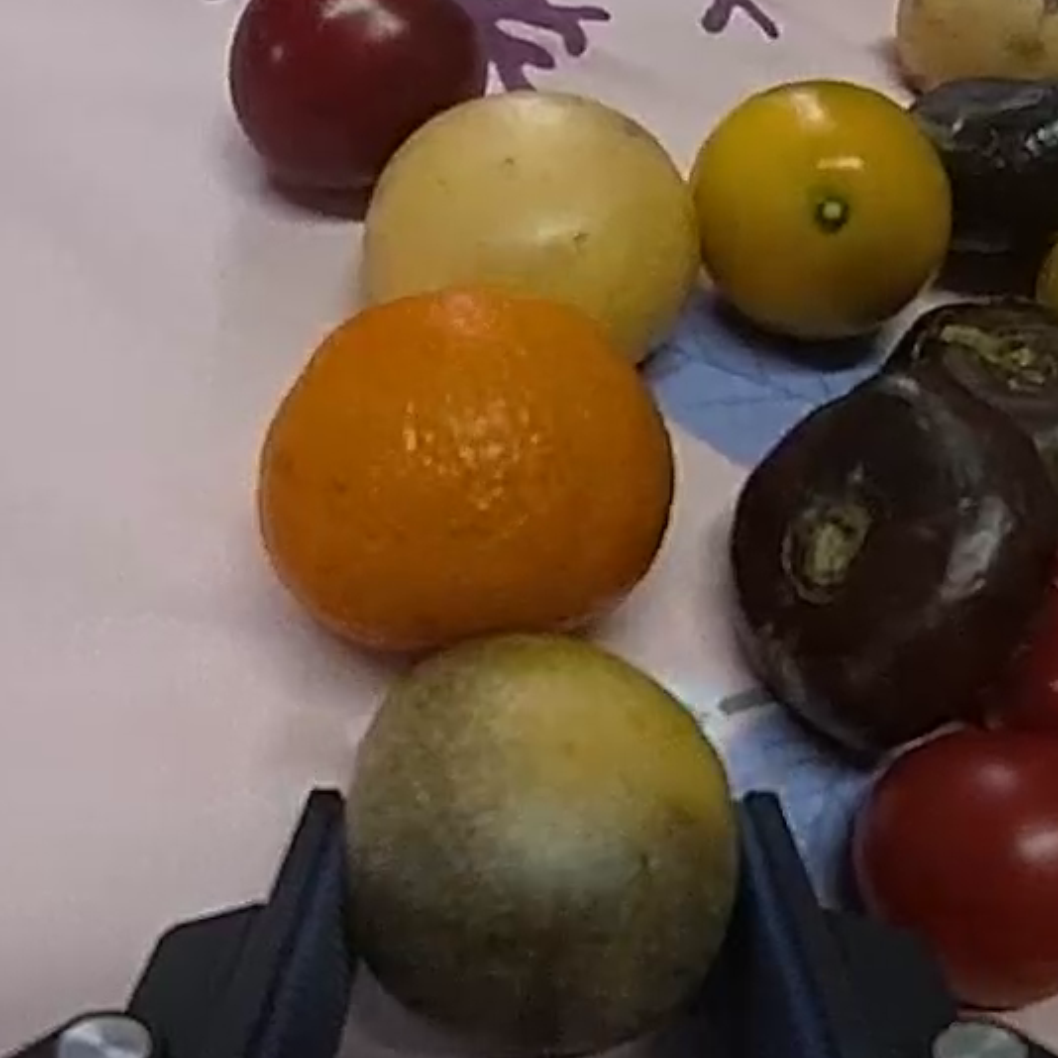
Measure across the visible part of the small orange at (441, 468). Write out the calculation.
True span: about 4.4 cm
Edges: (259, 498), (666, 433)
Span in the image = sqrt((666 - 259)^2 + (498 - 433)^2) = 412 px
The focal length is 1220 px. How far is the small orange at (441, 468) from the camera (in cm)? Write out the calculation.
Depth = focal length * true span / span in the image = 1220 * 4.4 / 412 = 13.0 cm
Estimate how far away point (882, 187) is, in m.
0.155
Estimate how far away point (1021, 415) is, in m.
0.150
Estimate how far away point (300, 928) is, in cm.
9.7
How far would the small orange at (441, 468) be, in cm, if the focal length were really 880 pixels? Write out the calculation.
Depth = focal length * true span / span in the image = 880 * 4.4 / 412 = 9.4 cm
